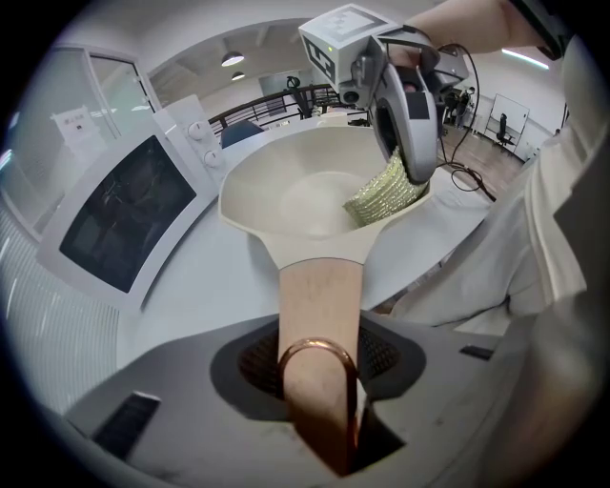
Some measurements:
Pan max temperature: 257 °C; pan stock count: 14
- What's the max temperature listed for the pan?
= The pan's max temperature is listed as 257 °C.
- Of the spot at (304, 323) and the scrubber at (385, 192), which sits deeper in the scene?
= scrubber at (385, 192)
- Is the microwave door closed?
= Yes, the microwave door is closed.
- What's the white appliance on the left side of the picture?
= A microwave oven
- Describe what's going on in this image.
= A wrist-view fisheye shot shows a gripper holding a pan by its wooden handle while a second hand-held gripper presses a mesh scrubber against the inside of the pan, with a white microwave on the table nearby.
